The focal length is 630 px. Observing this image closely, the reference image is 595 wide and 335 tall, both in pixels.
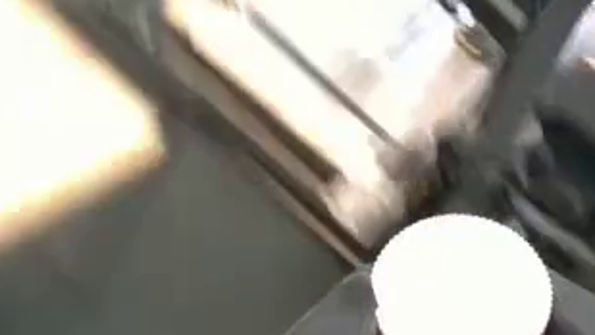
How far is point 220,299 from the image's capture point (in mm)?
496

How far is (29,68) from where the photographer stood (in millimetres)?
352

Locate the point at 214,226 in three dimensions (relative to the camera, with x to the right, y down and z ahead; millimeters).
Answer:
(-68, 50, 544)

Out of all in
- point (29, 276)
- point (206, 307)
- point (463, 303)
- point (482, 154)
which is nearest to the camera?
point (463, 303)

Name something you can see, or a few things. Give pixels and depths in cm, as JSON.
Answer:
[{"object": "white cap", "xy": [461, 295], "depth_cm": 8.9}]

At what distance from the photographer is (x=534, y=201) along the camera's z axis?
1.038ft

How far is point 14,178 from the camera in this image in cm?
30.1

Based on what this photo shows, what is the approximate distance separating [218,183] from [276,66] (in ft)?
0.755

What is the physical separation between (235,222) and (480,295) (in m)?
0.479

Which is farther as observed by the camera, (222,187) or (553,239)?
(222,187)

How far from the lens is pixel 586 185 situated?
11.76 inches

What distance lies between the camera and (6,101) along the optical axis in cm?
32.8

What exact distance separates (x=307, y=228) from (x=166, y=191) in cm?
13.7

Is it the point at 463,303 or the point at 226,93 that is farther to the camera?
the point at 226,93

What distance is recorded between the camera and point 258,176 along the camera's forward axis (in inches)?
24.25

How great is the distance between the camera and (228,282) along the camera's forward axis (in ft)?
1.675

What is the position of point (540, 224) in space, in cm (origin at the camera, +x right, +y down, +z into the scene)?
(12.6, 2.9, 30.9)

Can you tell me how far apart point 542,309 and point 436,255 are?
0.061 ft
